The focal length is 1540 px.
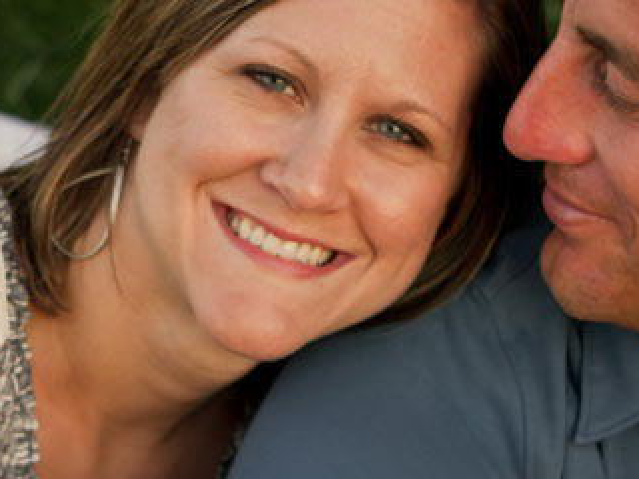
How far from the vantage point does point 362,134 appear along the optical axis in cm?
227

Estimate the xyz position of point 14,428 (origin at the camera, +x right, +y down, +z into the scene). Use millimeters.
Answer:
(-466, 289, 2353)

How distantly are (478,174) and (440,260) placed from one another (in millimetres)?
160

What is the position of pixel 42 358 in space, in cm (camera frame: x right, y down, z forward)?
(-44, 19, 246)

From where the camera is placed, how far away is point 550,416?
2418 millimetres

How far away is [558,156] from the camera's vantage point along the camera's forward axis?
2.33 metres

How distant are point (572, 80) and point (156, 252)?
2.24 ft

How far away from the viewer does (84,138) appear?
2459 mm

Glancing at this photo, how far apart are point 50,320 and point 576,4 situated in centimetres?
96

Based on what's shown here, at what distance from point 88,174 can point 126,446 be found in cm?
47

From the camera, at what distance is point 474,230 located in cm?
255

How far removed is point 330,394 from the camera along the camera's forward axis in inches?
93.0

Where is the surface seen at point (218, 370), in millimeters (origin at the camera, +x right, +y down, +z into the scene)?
(-160, 208, 2445)

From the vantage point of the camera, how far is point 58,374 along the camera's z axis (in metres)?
2.47

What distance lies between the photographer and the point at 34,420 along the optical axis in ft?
7.80

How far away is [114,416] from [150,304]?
0.23m

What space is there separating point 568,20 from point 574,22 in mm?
14

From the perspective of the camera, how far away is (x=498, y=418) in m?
2.39
